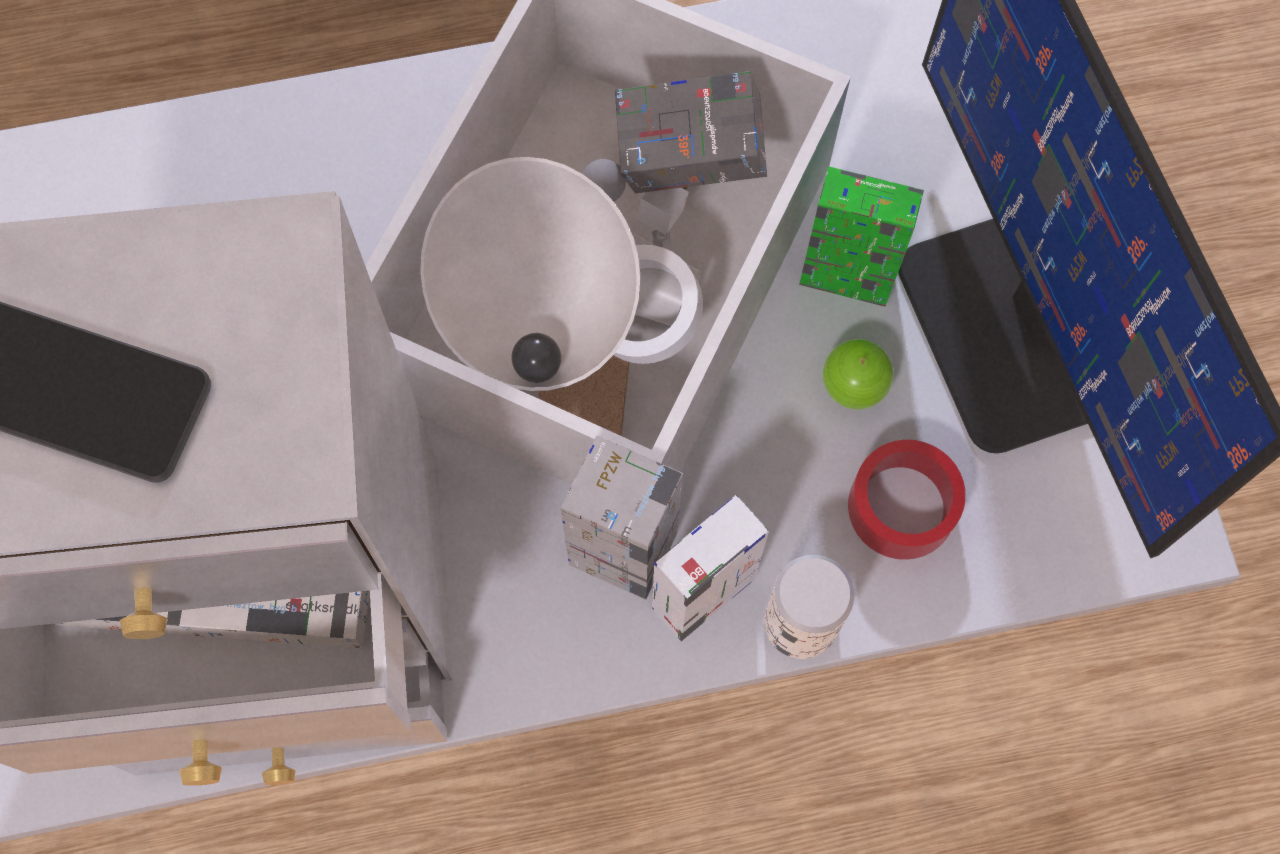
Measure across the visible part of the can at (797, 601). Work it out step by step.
Real span ≈ 6.3 cm
Edge pixels: (773, 589), (842, 624)
Span in pixels = sqrt((842 - 773)^2 + (624 - 589)^2) = 77 px
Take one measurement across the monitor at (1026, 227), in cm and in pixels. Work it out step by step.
Real span ≈ 51.0 cm
Edge pixels: (931, 37), (1182, 535)
Span in pixels = sqrt((1182 - 931)^2 + (535 - 37)^2) = 558 px
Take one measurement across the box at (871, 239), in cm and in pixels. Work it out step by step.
Real span ≈ 8.4 cm
Edge pixels: (813, 225), (906, 248)
Span in pixels = sqrt((906 - 813)^2 + (248 - 225)^2) = 96 px
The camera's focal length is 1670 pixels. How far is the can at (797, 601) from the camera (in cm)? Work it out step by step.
Distance = focal length * real span / span in pixels = 1670 * 6.3 / 77 = 136.6 cm
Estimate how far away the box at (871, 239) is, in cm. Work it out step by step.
Distance = focal length * real span / span in pixels = 1670 * 8.4 / 96 = 146.1 cm
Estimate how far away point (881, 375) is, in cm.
150.5
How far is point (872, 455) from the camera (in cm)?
148.7
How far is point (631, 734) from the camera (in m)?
2.195
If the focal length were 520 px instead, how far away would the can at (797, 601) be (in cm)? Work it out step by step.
Distance = focal length * real span / span in pixels = 520 * 6.3 / 77 = 42.5 cm
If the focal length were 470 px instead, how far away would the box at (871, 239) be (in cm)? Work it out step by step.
Distance = focal length * real span / span in pixels = 470 * 8.4 / 96 = 41.1 cm
